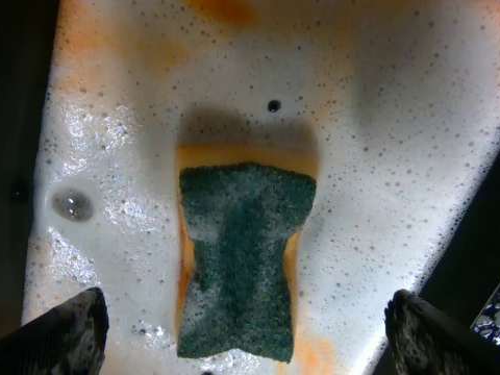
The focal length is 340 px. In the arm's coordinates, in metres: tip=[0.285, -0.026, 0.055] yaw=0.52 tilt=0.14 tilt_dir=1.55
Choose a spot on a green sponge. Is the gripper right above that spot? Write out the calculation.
Green sponge: at (243, 250)
Spot straight below the gripper: (238, 243)
Gap right in the image ~ 0.002 m
Gap up in the image ~ -0.002 m
Image right, in the arm's axes = (cos(yaw), sin(yaw)) = (cos(0.52), sin(0.52)) = (0.868, 0.497)
Image up, in the arm's axes = (-sin(yaw), cos(yaw)) = (-0.497, 0.868)
Move = gap right * image right + gap up * image up = 0.002 * (0.868, 0.497) + (-0.002) * (-0.497, 0.868) = (0.003, -0.001) m
New position = tip + move = (0.285, -0.026) + (0.003, -0.001) = (0.288, -0.027) m
Distance to move = sqrt(0.003**2 + (-0.001)**2) = 0.003 m
Lined up (within 0.02 m)? 0.003 < 0.02, so yes
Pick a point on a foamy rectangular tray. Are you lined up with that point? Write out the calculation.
Foamy rectangular tray: at (3, 168)
Spot straight below the gripper: (238, 243)
Gap right in the image ~ -0.098 m
Gap up in the image ~ 0.024 m
Image right, in the arm's axes = (cos(yaw), sin(yaw)) = (cos(0.52), sin(0.52)) = (0.868, 0.497)
Image up, in the arm's axes = (-sin(yaw), cos(yaw)) = (-0.497, 0.868)
Move = gap right * image right + gap up * image up = -0.098 * (0.868, 0.497) + 0.024 * (-0.497, 0.868) = (-0.097, -0.028) m
New position = tip + move = (0.285, -0.026) + (-0.097, -0.028) = (0.188, -0.054) m
Distance to move = sqrt((-0.097)**2 + (-0.028)**2) = 0.101 m
Lined up (within 0.02 m)? 0.101 >= 0.02, so no
